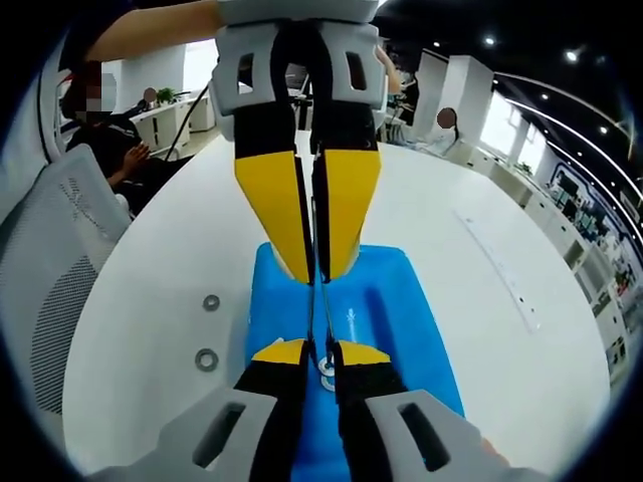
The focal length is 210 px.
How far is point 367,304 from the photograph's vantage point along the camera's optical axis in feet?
0.625

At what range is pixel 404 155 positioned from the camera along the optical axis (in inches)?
25.11

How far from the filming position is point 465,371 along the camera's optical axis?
146 millimetres

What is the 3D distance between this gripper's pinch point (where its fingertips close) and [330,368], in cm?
3.2

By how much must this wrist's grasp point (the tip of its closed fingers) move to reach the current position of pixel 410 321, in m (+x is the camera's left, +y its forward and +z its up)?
(-0.063, 0.022, 0.003)

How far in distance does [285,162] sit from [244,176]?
14 millimetres

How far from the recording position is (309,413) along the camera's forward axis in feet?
0.372

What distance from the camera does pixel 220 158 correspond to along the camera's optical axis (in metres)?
0.407

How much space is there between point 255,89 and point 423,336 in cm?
17.2

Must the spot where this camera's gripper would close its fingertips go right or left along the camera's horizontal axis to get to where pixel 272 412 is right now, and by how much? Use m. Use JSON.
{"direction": "left", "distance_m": 0.018}

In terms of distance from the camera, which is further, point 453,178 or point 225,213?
point 453,178

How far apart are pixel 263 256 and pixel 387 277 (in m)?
0.109

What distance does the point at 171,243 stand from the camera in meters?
0.207

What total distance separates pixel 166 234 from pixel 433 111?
15.536 ft

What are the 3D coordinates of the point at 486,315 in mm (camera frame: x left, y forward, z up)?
(-202, 197, -87)

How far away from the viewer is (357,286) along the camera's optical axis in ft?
0.650

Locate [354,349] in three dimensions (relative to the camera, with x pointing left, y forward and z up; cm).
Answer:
(-1.4, 9.2, -5.0)

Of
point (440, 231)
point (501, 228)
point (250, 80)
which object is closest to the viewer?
point (250, 80)

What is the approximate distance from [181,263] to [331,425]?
206 mm

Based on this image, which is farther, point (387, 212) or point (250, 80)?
point (387, 212)

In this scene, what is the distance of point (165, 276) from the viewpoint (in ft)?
0.570

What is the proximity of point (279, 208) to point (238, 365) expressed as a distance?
13.1 centimetres

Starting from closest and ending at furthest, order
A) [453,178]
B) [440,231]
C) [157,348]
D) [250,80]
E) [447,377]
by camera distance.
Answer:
[250,80], [447,377], [157,348], [440,231], [453,178]

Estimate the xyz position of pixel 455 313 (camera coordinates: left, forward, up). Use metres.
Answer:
(-0.147, 0.196, -0.076)

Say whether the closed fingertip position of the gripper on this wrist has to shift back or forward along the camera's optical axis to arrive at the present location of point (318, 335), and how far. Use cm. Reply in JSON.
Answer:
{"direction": "forward", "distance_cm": 3.6}

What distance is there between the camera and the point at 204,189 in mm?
303

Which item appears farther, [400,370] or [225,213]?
[225,213]
